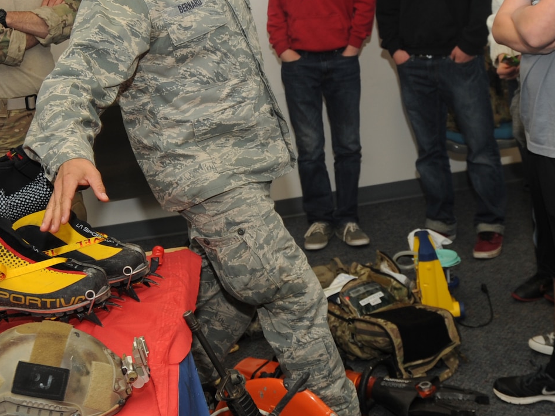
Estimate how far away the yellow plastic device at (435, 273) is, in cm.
299.2
